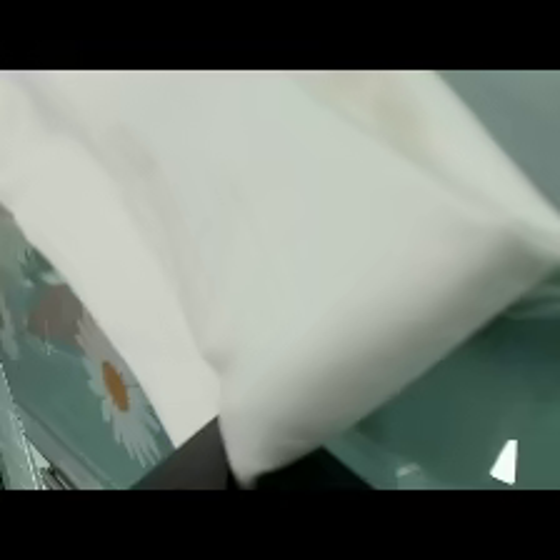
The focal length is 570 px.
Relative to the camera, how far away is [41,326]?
0.54m

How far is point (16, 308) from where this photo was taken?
58.9cm

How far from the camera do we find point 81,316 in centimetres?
43.5

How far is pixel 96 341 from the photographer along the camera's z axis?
1.393 ft

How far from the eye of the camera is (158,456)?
0.40 meters

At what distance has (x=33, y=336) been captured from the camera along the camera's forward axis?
22.69 inches
